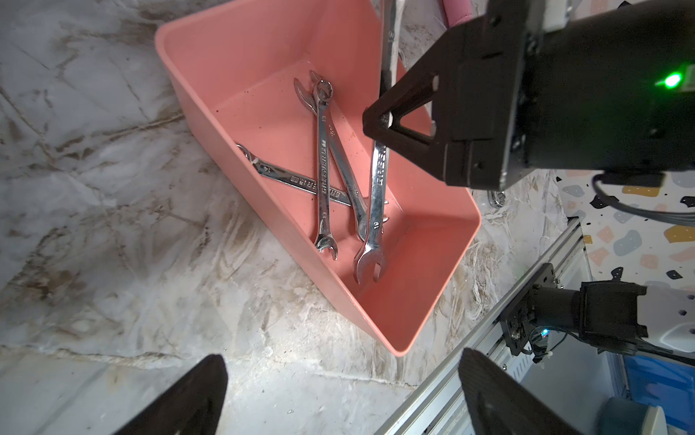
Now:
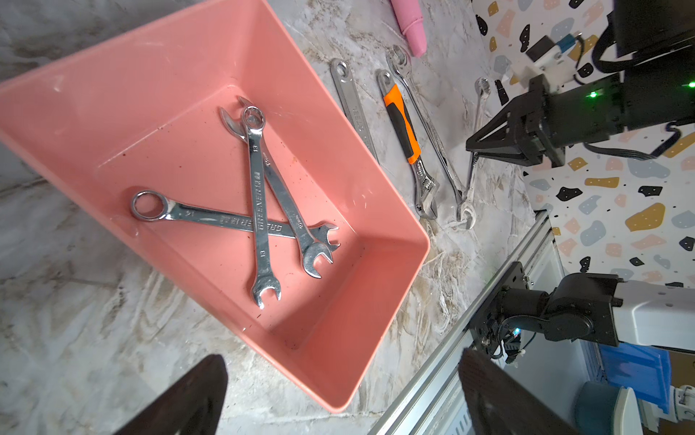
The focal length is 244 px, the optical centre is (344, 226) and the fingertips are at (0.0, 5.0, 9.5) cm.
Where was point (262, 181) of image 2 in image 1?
[326, 149]
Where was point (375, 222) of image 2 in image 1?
[424, 200]
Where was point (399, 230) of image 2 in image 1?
[449, 207]
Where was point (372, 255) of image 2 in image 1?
[417, 232]
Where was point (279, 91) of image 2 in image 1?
[346, 68]
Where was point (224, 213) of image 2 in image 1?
[294, 174]
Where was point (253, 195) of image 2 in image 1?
[319, 161]
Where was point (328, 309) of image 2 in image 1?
[375, 277]
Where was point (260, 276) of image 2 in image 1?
[321, 235]
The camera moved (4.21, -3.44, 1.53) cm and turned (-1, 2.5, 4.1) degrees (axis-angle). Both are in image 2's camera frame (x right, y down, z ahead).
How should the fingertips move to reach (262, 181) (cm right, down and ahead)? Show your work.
In image 1: (326, 149)
Lens distortion: small
Without the rotation = (326, 149) rotated by (1, -2.5, -4.1) degrees = (309, 146)
Parallax in x = 309 − 262 = 47 px
Pixels from centre = 309 − 344 = -35 px
Depth = (focal length × move right − pixels from centre × move ahead) / parallax = (244 × 4.21 − (-35) × 1.53) / 47 = (1027.24 − (-53.55)) / 47 = 1080.79 / 47 = 23.0 cm
Right of the camera ≈ -7.7 cm
Down from the camera ≈ -4.0 cm
From the fingertips = (right, down, depth) − fingertips = (-7.7, -4.0, 23.0) − (0.0, 5.0, 9.5) = (-7.7, -9.0, 13.5) cm
Between the fingers? no
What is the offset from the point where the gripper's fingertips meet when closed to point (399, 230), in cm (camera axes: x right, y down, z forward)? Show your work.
In image 1: (449, 207)
Lens distortion: small
Without the rotation = (449, 207) rotated by (1, -2.5, -4.1) degrees = (435, 196)
Parallax in x = 435 − 399 = 36 px
Pixels from centre = 435 − 344 = 91 px
Depth = (focal length × move right − pixels from centre × move ahead) / parallax = (244 × 4.21 − 91 × 1.53) / 36 = (1027.24 − 139.23) / 36 = 888.01 / 36 = 24.7 cm
Right of the camera = (x − centre x) × depth / focal length = (399 − 344) × 24.7 / 244 = 5.6 cm
Down from the camera = (y − centre y) × depth / focal length = (230 − 226) × 24.7 / 244 = 0.4 cm
From the fingertips = (right, down, depth) − fingertips = (5.6, 0.4, 24.7) − (0.0, 5.0, 9.5) = (5.6, -4.6, 15.2) cm
Between the fingers? no
